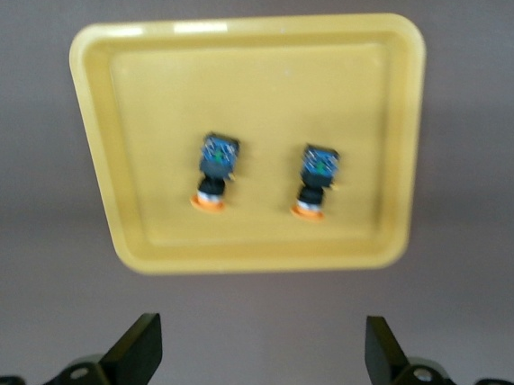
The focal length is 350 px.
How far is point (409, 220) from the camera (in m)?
0.41
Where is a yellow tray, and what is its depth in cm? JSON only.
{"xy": [283, 83], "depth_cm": 35.9}
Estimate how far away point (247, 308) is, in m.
0.46
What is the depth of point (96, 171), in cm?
36.3
